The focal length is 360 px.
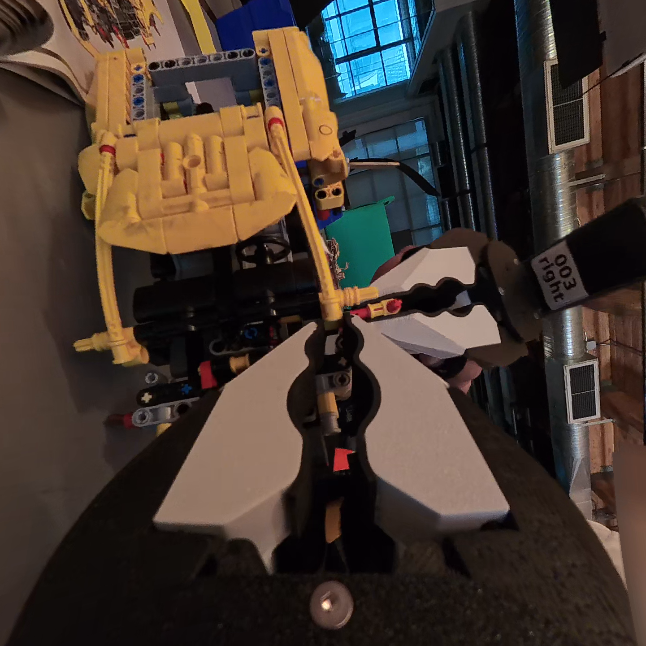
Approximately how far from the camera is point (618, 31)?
0.66m

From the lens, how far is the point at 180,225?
134mm

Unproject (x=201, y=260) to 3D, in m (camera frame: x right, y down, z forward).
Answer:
(-0.052, -0.026, 0.161)

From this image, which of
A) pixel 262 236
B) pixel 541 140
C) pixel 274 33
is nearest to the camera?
pixel 262 236

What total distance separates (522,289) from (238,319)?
200 millimetres

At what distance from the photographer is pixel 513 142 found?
16.394 ft

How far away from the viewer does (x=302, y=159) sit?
6.55 inches

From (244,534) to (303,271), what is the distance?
0.10 m

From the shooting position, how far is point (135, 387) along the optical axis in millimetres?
178

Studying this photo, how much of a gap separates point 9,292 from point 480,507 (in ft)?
0.52

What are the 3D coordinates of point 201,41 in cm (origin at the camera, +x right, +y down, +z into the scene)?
(-13.4, -31.2, 44.3)

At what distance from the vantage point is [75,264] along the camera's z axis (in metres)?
0.16

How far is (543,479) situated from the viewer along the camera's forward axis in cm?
6.7

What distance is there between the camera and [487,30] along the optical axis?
200.59 inches

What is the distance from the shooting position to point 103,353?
16.4 cm

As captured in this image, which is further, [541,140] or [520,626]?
[541,140]

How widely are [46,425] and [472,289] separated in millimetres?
233

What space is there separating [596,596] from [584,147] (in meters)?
4.91

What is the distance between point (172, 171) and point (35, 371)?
8.8 cm

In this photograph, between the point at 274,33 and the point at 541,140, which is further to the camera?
the point at 541,140

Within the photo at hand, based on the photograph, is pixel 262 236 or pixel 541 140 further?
pixel 541 140

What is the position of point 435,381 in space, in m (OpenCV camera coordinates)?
(0.031, 0.016, 0.096)

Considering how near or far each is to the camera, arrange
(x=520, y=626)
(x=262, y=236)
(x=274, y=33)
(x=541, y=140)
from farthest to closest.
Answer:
1. (x=541, y=140)
2. (x=274, y=33)
3. (x=262, y=236)
4. (x=520, y=626)
